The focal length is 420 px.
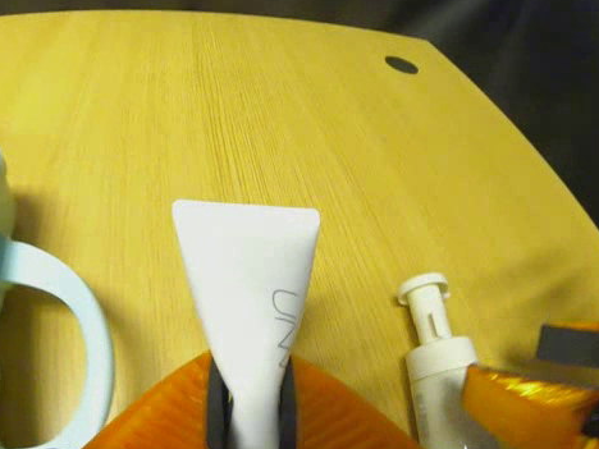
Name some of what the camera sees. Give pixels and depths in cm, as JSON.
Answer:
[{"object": "wooden table", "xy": [214, 109], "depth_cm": 38.9}, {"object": "pump bottle", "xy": [446, 370], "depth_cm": 22.0}, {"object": "white tube", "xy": [248, 288], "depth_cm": 13.8}]

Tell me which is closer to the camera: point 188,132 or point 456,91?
point 188,132

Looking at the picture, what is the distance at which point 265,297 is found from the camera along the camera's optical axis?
0.137 meters

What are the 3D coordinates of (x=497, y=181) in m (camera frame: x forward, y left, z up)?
(0.426, -0.226, 0.051)

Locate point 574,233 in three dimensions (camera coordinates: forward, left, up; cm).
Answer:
(40.1, -32.1, -1.9)

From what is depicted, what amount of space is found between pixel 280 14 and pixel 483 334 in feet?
1.985

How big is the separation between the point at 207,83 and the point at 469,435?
434 millimetres

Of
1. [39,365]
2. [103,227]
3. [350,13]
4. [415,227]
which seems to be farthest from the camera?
[350,13]

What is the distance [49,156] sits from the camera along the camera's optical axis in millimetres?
295

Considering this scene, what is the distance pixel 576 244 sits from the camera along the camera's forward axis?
0.390m

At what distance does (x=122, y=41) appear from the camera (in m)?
0.445

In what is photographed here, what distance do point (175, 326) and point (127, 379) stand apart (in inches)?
1.93

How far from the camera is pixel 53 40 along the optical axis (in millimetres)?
417

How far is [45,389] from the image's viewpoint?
0.599ft

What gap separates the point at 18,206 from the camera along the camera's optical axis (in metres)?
0.258

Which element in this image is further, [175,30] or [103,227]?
[175,30]

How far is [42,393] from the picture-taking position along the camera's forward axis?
180 mm

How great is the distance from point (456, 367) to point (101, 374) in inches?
7.53
